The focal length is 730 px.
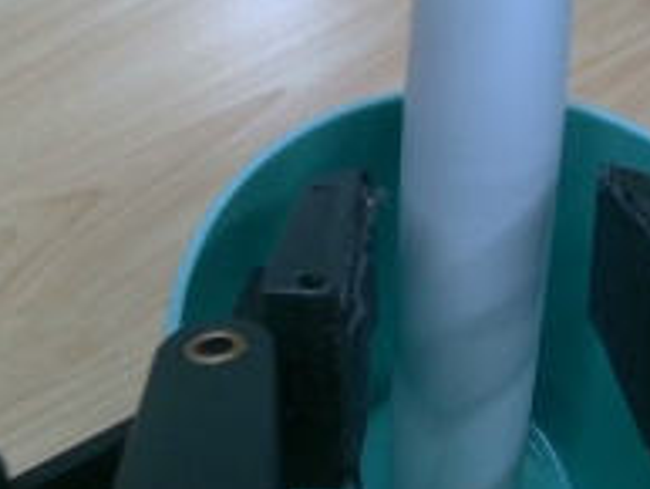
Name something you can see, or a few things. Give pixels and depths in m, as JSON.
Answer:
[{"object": "toothbrush handle", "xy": [486, 119], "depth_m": 0.088}]

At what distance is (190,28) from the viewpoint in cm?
28.0

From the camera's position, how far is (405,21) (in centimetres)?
28.2

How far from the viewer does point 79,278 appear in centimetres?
21.8

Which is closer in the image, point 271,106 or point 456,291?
point 456,291

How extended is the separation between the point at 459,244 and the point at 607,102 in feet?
0.64

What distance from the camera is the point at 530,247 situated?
0.09 m

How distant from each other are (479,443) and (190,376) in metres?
0.04

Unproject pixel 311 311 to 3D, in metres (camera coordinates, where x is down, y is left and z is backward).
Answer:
(0.006, 0.001, -0.072)

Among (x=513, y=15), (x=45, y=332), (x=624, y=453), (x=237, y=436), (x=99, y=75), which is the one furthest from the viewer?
(x=99, y=75)

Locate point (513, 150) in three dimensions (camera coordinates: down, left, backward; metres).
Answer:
(-0.012, -0.024, -0.089)

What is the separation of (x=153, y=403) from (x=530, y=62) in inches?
2.31

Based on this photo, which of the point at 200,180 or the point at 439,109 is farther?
the point at 200,180

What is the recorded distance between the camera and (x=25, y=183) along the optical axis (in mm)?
238

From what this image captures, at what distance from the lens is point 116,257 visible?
0.22 metres

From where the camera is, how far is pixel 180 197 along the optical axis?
234 mm

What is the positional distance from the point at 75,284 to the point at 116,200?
1.21 inches

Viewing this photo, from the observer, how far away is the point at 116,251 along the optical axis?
0.731 feet
